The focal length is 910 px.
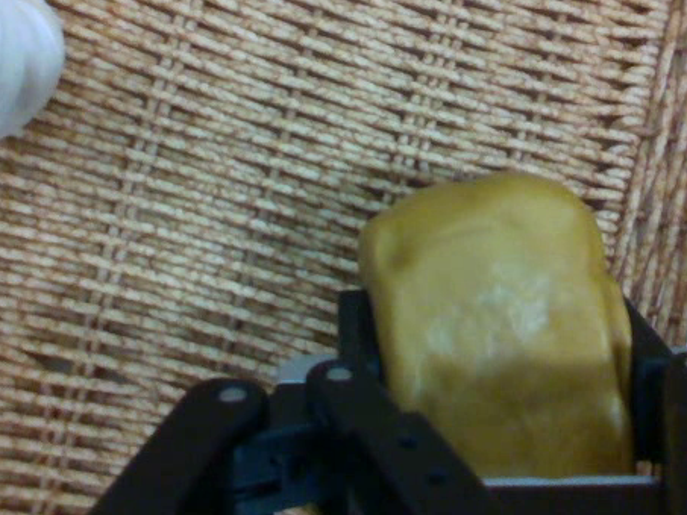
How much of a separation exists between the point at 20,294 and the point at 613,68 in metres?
0.149

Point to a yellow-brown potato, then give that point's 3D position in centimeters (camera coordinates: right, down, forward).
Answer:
(501, 309), at (2.8, 0.9, 16.2)

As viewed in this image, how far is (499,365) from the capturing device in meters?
0.159

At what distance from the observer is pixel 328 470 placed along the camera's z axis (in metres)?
0.143

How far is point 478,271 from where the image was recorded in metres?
0.165

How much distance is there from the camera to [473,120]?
0.720 feet

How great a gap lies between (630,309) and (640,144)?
0.207 feet

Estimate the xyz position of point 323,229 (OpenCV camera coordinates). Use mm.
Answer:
(-5, -7, 213)

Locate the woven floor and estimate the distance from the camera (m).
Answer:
[301, 141], 0.214 m

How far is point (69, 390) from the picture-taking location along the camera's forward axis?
0.666ft

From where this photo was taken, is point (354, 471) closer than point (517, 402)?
Yes

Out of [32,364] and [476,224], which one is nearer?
[476,224]

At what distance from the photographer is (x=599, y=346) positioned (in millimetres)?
161

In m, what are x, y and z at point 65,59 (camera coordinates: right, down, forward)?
(-0.063, -0.045, 0.207)

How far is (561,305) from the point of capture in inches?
6.43

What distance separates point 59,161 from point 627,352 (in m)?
0.127

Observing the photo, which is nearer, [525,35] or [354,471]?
[354,471]

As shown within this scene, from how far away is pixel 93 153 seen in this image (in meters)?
0.208

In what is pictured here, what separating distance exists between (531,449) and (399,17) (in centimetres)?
11.0
